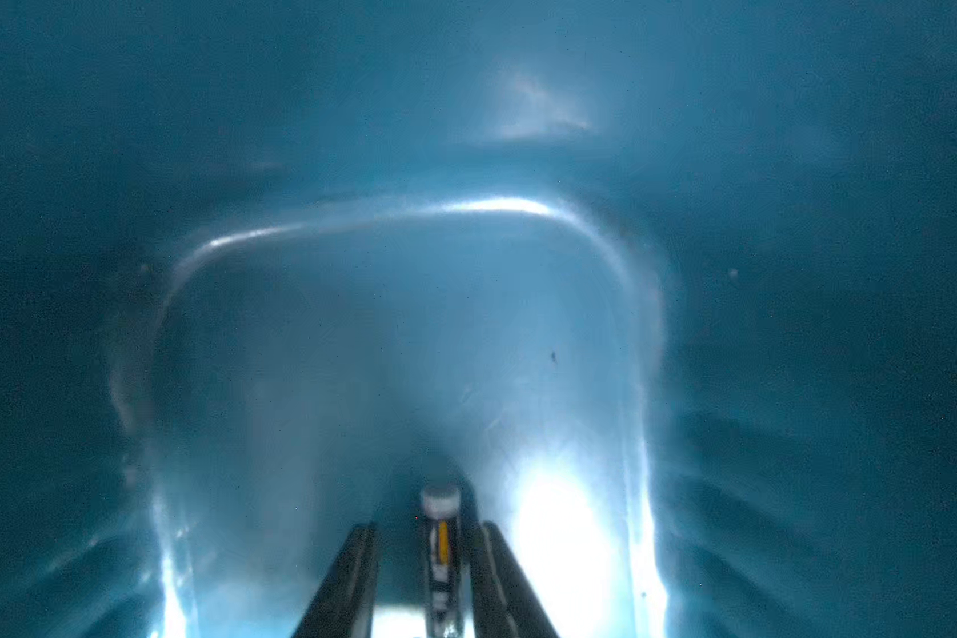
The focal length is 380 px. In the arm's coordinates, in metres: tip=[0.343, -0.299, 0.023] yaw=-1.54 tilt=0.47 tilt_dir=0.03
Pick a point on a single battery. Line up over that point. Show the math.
Single battery: at (441, 550)
Where the gripper would land: (433, 541)
Error right in the picture ≈ 0.002 m
Error up in the picture ≈ -0.002 m
Picture right, in the arm's axes = (cos(yaw), sin(yaw)) = (cos(-1.54), sin(-1.54)) = (0.031, -1.000)
Picture up, in the arm's axes = (-sin(yaw), cos(yaw)) = (1.000, 0.031)
Move = error right * picture right + error up * picture up = 0.002 * (0.031, -1.000) + (-0.002) * (1.000, 0.031) = (-0.002, -0.002) m
Goal = tip + move = (0.343, -0.299) + (-0.002, -0.002) = (0.341, -0.301) m
Distance to move = sqrt((-0.002)^2 + (-0.002)^2) = 0.003 m
Lined up to begin with (within 0.02 m)? 0.003 < 0.02, so yes
